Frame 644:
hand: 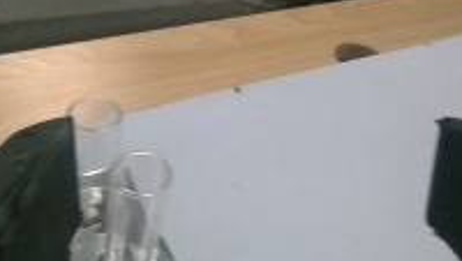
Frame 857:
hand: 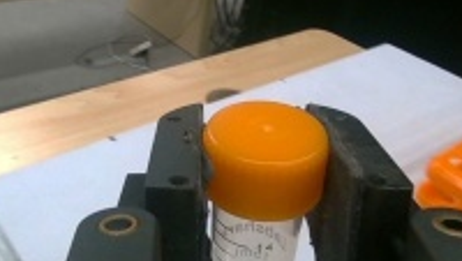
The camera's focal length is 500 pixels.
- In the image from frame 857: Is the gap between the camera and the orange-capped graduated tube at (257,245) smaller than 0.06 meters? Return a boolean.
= False
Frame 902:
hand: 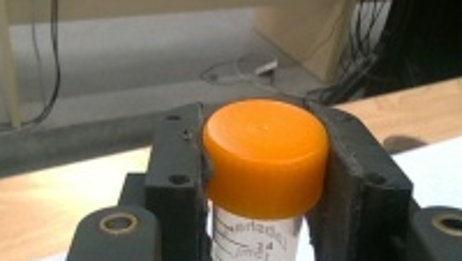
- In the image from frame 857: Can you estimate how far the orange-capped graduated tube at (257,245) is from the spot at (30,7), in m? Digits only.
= 2.417
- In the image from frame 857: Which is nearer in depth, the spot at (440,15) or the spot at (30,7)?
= spot at (440,15)
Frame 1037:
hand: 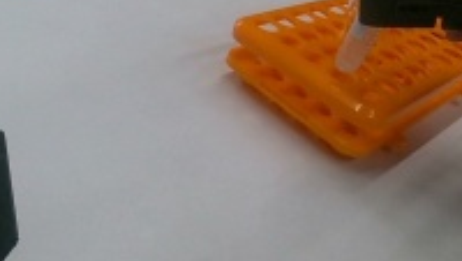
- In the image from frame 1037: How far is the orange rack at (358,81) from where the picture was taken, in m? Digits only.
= 0.329
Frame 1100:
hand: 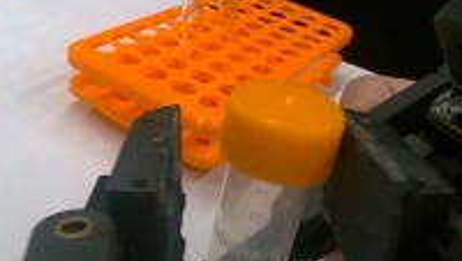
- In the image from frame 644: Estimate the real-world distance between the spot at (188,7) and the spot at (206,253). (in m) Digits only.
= 1.574
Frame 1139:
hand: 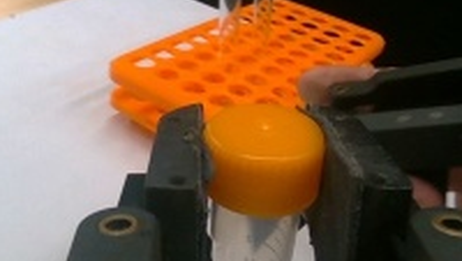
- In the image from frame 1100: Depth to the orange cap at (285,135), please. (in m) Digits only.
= 0.083
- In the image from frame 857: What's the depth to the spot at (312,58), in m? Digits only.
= 0.613
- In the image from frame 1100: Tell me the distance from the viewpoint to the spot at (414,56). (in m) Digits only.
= 1.063
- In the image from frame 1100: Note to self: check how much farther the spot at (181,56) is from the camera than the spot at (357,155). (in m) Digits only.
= 0.257
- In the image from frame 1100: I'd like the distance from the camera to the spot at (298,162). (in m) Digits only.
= 0.085
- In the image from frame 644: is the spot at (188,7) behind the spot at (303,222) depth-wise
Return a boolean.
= True
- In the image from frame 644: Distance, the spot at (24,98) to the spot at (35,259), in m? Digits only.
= 0.271
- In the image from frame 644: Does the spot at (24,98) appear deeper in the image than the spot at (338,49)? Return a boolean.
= False
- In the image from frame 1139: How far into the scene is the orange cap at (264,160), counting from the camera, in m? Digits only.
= 0.088
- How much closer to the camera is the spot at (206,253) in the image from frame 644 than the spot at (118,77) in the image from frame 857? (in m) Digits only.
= 1.606
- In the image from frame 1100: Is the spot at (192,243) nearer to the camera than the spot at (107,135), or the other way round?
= spot at (192,243)
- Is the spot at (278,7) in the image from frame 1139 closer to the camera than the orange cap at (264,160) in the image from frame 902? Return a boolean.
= False
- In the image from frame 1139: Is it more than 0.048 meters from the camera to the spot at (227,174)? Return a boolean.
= True
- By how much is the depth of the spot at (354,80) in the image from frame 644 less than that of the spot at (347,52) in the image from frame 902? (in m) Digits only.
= 1.541
